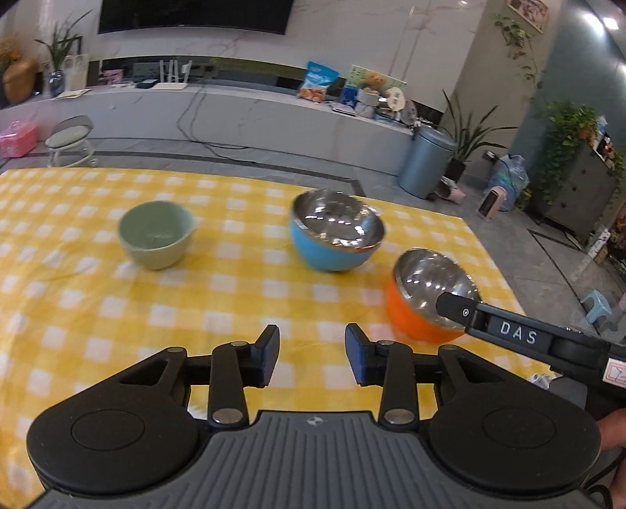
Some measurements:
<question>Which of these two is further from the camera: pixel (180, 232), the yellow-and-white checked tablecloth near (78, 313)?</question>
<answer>pixel (180, 232)</answer>
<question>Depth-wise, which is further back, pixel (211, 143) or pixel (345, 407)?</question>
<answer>pixel (211, 143)</answer>
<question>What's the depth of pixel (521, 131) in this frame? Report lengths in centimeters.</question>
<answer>approximately 180.9 centimetres</answer>
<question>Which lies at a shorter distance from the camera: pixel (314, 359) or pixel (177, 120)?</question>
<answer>pixel (314, 359)</answer>
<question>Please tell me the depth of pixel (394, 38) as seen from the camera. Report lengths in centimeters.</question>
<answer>approximately 136.6 centimetres</answer>
